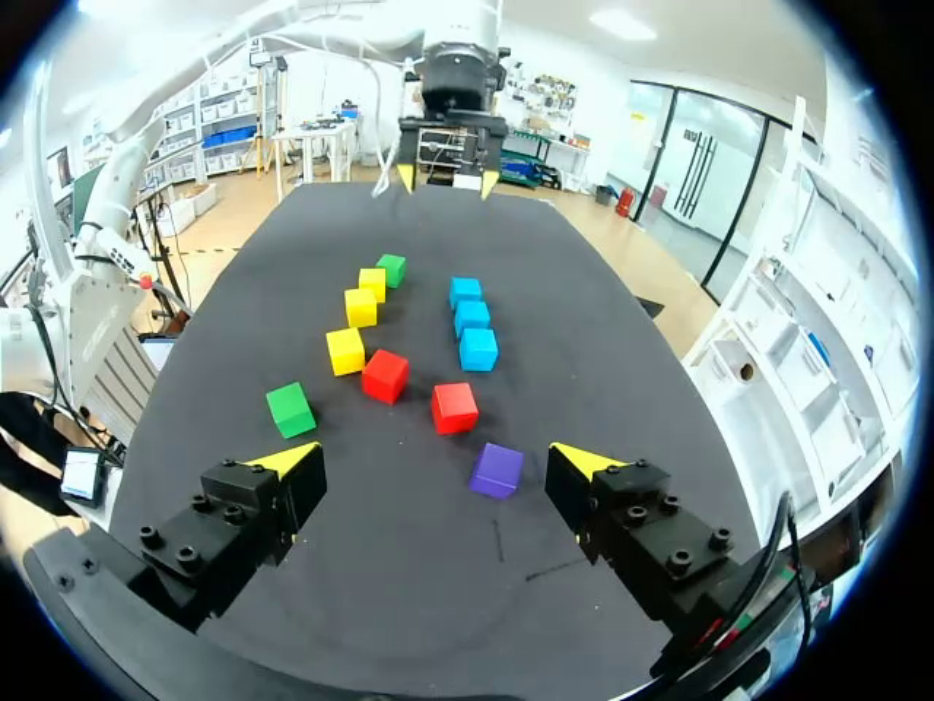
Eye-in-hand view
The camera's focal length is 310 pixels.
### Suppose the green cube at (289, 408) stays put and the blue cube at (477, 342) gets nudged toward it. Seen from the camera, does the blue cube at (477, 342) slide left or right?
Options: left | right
left

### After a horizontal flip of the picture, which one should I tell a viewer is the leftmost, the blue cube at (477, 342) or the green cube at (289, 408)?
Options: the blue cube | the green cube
the blue cube

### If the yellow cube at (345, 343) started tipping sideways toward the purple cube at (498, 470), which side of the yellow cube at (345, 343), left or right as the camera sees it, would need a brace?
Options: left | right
right

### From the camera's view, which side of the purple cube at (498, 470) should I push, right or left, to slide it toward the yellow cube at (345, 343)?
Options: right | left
right

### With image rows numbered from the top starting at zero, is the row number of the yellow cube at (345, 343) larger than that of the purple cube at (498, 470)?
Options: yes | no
no

